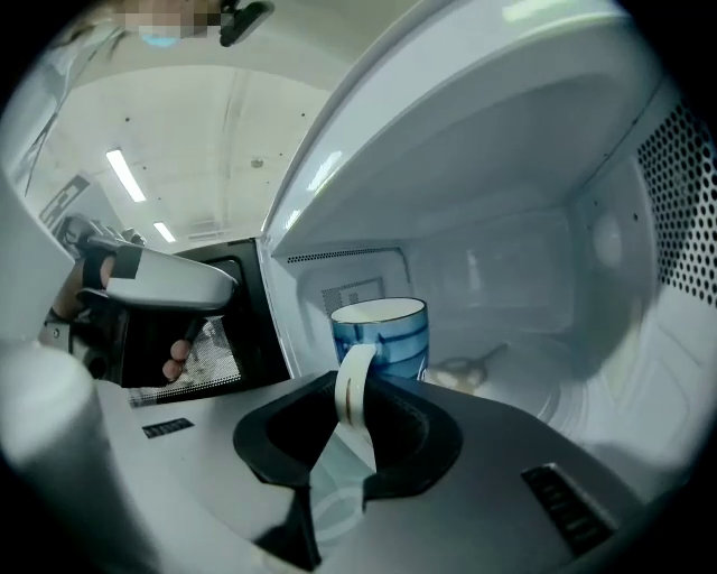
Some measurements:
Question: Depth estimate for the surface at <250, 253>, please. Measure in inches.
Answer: 7.1 inches

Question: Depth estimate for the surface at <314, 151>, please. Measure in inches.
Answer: 2.7 inches

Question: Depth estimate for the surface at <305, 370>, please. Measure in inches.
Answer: 8.2 inches

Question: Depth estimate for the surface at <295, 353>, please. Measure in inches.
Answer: 8.0 inches

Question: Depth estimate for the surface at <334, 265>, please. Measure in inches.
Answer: 9.7 inches

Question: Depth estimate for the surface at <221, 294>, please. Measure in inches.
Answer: 3.2 inches

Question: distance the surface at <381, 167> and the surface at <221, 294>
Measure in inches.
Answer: 4.1 inches

